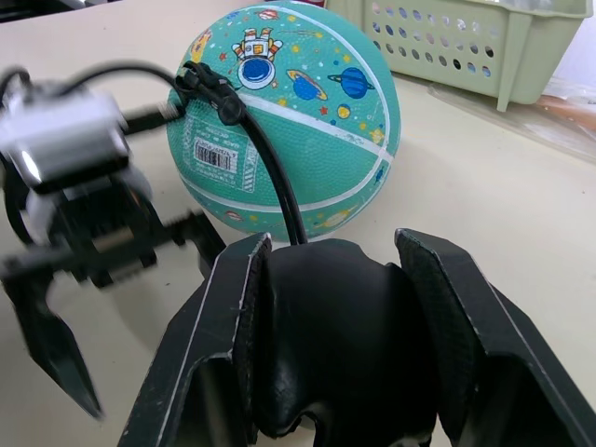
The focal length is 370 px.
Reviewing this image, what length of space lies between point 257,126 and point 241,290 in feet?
0.390

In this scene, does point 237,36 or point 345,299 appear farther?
point 237,36

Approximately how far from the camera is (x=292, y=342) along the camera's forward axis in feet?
0.228

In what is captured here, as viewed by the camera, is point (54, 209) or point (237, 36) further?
point (237, 36)

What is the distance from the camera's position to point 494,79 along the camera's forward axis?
0.436 meters

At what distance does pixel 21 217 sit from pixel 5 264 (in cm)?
5.9

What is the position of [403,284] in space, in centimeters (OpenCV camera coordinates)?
(2.4, 1.5, 8.3)

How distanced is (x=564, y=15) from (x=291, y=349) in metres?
0.467

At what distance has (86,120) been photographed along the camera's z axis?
15.0 cm

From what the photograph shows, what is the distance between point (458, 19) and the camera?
421mm

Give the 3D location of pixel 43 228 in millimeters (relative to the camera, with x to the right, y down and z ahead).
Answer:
(-131, 5, 183)

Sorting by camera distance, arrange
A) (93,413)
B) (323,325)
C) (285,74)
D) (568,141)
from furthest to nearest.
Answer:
(568,141), (285,74), (93,413), (323,325)

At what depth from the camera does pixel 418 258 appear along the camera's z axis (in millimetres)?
79

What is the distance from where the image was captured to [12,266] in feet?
0.554

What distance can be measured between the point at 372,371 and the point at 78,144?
14.6cm

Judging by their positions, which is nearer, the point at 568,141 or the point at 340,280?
the point at 340,280

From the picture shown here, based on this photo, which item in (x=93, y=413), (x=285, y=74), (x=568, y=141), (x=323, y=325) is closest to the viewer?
(x=323, y=325)

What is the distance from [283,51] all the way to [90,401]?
20.2 centimetres

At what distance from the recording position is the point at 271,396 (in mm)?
66

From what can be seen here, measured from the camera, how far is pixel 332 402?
0.065m

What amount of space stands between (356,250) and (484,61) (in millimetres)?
446

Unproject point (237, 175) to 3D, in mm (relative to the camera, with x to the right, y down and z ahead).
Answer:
(-37, -26, 218)

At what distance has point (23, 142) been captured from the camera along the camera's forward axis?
5.54 inches
